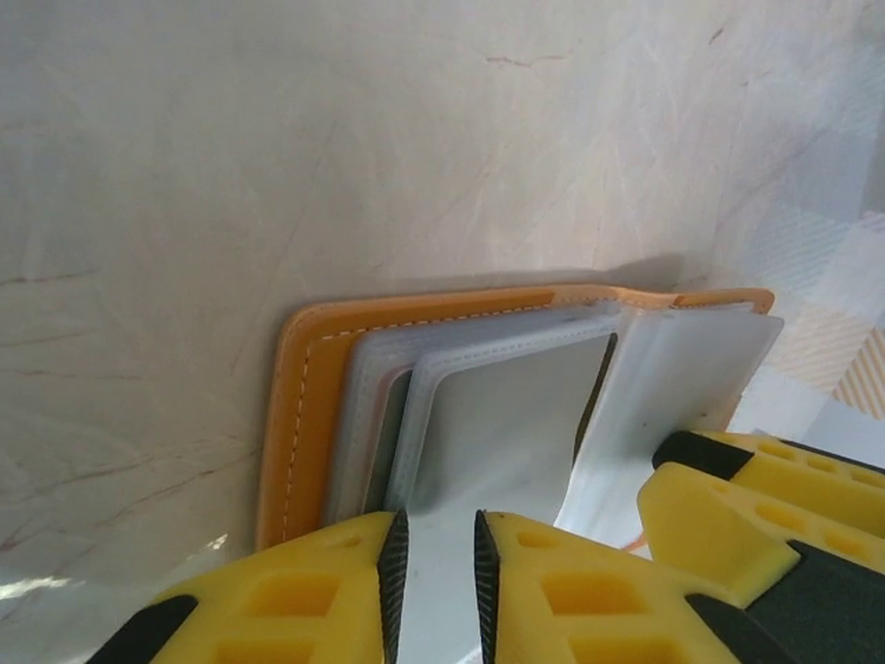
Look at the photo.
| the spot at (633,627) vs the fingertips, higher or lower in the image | lower |
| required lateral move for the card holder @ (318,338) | left |
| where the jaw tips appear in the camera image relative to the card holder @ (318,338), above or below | below |
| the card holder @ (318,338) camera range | 0.07 m |
